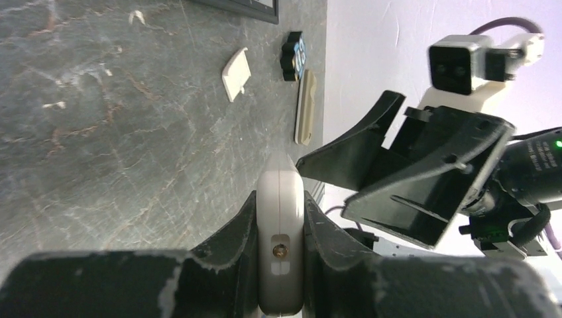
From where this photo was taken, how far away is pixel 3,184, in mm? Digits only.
115
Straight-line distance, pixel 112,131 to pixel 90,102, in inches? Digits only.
0.8
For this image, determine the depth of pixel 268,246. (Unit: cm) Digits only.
9.6
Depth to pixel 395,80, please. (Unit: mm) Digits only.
701
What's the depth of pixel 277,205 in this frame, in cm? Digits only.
9.6
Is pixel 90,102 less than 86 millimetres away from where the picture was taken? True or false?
false
